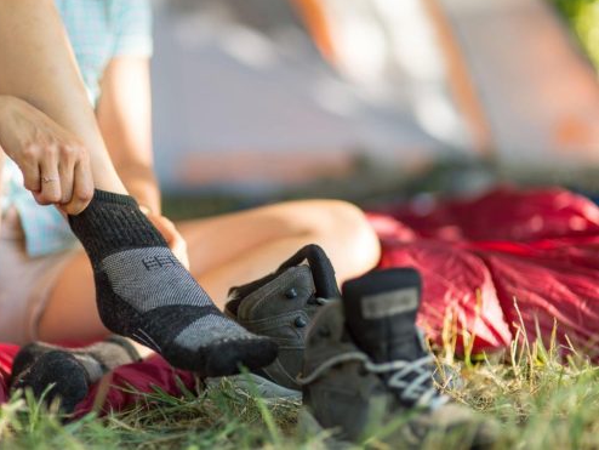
Estimate the camera's range to the gray hiking boot at (284, 315). (in feet)
5.5 ft.
How about the black hiking sock at (159, 294), does it exceed 0.52 ft across? Reply YES or NO.
NO.
would the gray hiking boot at (284, 315) be more than 0.6 ft across
Reply YES or NO.
NO.
How far away does the black hiking sock at (159, 294) sit from the point where this was shot? (in feet)
5.1 ft.
Next, the distance between the black hiking sock at (159, 294) and the gray hiking boot at (284, 315). (in feet)
0.6 ft.
